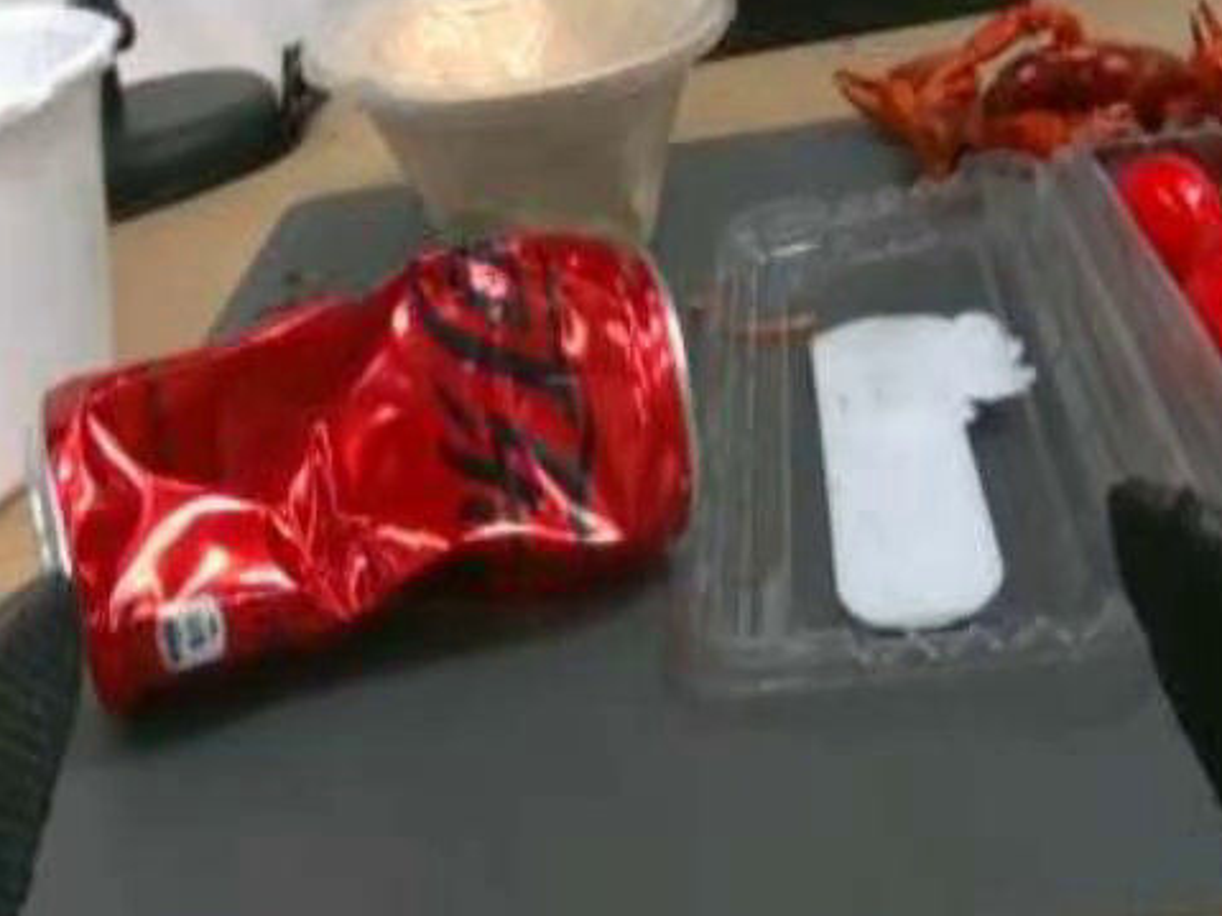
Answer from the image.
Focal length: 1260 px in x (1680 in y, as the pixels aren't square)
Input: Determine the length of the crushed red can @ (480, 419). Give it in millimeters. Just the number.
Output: 134
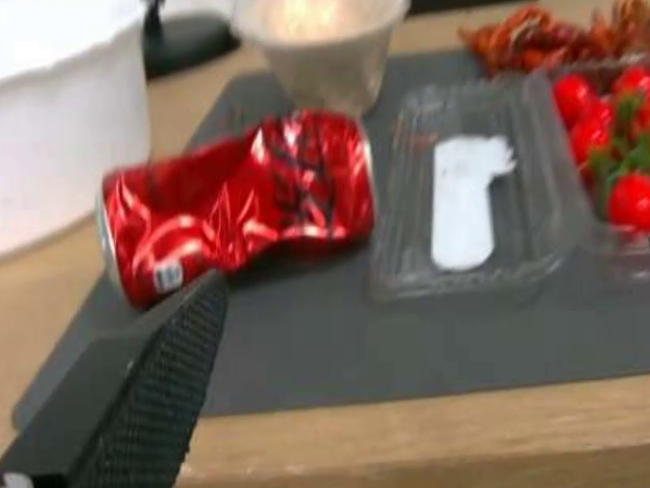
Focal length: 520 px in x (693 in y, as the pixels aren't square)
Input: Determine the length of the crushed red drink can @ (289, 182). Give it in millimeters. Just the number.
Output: 135
